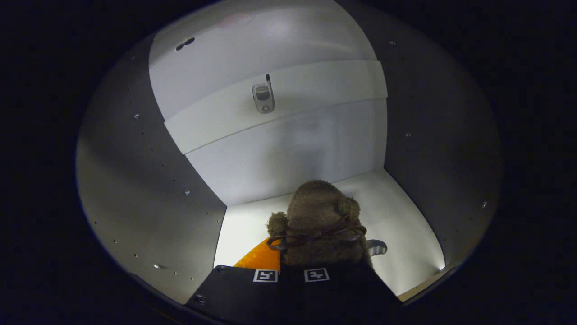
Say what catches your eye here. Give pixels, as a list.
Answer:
- cabinet [135,180]
- furry shoe [318,223]

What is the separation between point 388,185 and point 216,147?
0.953ft

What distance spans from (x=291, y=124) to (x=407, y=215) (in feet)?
0.745

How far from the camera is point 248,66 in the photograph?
5.19 inches

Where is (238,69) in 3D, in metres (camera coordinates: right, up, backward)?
(-0.065, 0.139, -0.133)

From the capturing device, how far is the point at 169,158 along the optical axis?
17.2cm

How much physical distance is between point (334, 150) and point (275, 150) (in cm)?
9.0

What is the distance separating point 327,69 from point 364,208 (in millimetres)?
227

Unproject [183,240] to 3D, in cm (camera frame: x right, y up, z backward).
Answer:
(-15.6, -11.9, -14.3)

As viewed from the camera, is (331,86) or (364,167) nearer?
(331,86)

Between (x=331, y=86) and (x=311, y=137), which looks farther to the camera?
(x=311, y=137)

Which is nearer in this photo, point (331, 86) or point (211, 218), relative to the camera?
point (331, 86)

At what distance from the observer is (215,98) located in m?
0.154

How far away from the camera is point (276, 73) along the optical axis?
0.469 feet

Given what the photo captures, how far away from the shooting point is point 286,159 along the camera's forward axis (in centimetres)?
22.6

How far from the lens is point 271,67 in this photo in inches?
5.37

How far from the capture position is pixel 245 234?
0.216 m

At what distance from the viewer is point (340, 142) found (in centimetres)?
21.3
